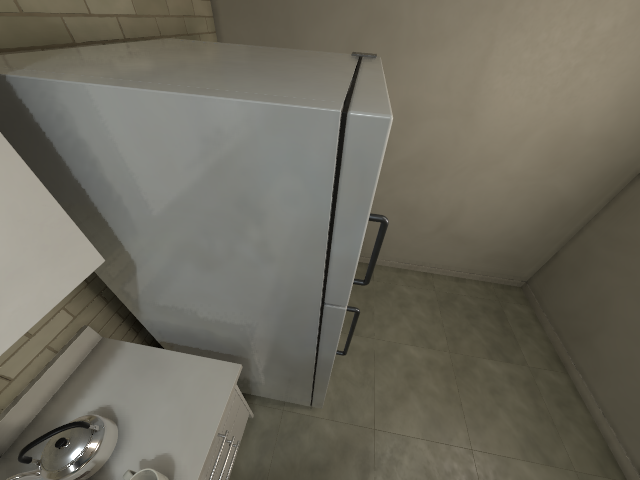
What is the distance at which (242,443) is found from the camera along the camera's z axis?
4.648 feet

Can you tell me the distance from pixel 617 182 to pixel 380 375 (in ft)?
6.81

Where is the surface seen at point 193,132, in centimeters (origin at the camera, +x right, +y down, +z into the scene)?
(-22.0, -18.7, 42.0)

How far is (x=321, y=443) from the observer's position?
1.44 meters

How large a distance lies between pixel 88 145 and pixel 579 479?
2.65 meters

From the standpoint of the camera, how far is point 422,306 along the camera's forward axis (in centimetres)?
216.7

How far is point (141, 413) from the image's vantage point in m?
0.80

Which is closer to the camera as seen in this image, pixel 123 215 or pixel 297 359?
pixel 123 215

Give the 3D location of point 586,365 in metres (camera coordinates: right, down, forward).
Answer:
(1.882, 0.886, 1.705)

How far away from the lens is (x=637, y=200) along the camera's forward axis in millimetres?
1552

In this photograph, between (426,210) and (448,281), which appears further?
(448,281)

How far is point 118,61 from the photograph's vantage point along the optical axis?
0.55 meters

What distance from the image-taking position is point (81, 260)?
52.0cm

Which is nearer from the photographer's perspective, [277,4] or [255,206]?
[255,206]

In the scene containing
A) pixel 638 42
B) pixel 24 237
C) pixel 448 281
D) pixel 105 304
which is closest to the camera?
pixel 24 237

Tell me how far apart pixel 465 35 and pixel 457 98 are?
297 mm

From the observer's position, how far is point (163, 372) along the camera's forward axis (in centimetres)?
88.8

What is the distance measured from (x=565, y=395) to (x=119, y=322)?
2.78m

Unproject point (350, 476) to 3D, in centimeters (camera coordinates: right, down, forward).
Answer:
(16.9, 131.2, 134.0)

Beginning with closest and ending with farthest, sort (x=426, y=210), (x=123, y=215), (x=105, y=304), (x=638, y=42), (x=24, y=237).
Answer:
(x=24, y=237)
(x=123, y=215)
(x=105, y=304)
(x=638, y=42)
(x=426, y=210)

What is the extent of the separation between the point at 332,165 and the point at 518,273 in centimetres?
268.3

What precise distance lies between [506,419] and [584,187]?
1.66 m

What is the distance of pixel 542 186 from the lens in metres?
1.72
